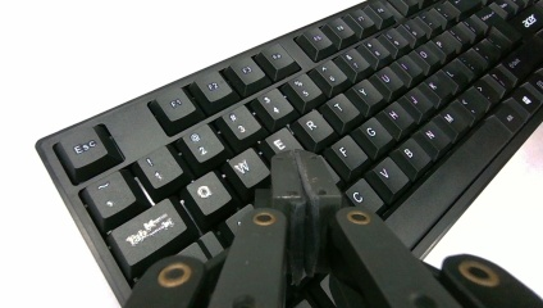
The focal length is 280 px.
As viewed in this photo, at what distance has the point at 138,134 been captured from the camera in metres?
0.11

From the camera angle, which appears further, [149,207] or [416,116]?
[416,116]

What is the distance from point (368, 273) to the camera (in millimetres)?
52

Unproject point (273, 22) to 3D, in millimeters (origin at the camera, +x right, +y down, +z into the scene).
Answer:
(1, -89, 187)

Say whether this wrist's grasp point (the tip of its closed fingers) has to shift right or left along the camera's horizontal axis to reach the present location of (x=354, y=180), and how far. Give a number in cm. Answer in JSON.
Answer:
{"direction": "right", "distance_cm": 2.8}

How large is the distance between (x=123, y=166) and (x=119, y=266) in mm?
36

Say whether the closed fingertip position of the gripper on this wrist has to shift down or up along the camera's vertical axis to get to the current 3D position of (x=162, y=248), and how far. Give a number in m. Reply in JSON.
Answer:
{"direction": "down", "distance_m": 0.025}

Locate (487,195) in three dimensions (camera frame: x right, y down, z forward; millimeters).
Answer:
(122, 23, 155)

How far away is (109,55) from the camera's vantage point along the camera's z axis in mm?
150

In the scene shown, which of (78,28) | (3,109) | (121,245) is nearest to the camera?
(121,245)

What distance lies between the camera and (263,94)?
130mm

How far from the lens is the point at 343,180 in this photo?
12.3 centimetres

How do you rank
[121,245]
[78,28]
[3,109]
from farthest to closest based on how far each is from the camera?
[78,28], [3,109], [121,245]

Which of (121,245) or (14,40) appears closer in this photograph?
(121,245)

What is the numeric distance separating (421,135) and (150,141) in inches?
5.06

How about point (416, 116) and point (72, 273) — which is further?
point (416, 116)

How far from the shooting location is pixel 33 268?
3.98 inches

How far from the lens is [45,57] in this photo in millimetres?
142

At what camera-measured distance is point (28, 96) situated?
131 mm

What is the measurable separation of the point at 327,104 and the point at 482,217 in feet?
0.34

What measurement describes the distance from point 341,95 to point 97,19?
145 mm

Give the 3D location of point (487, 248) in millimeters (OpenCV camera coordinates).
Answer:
(110, 48, 141)

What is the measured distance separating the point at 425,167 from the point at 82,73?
178mm

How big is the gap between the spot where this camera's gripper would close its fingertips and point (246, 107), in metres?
0.04

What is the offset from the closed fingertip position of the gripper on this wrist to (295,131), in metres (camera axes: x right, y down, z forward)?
(0.001, -0.018, 0.014)

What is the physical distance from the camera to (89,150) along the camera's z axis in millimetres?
103

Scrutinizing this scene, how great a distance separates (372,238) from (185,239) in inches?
2.61
